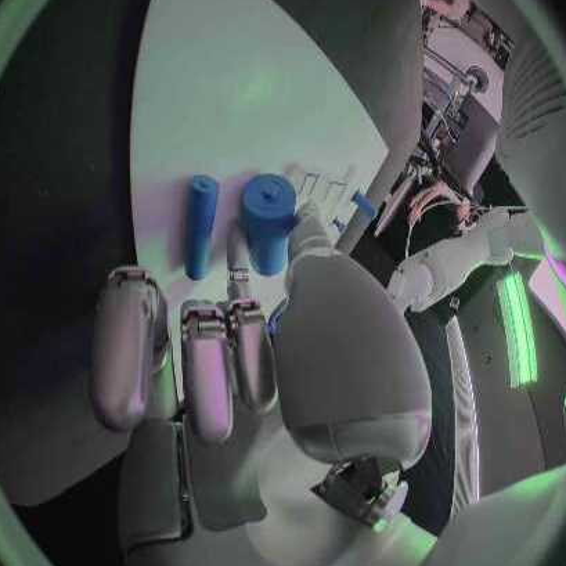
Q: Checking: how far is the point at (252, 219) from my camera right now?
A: From where the picture was taken, the point at (252, 219) is about 11.0 centimeters away.
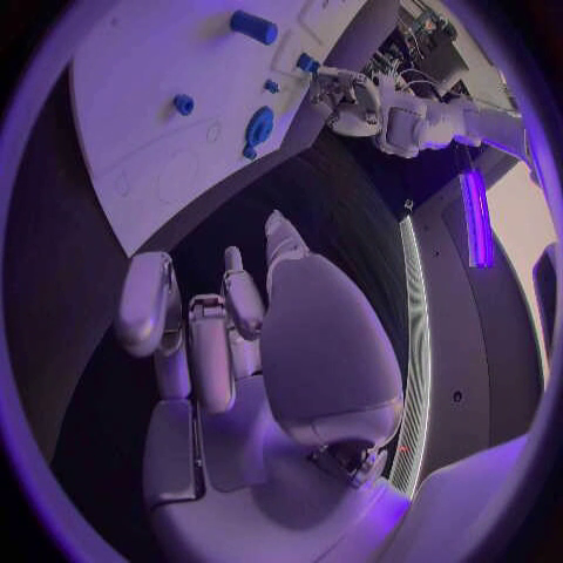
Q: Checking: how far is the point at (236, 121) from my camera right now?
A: From where the picture was taken, the point at (236, 121) is about 19.2 centimeters away.
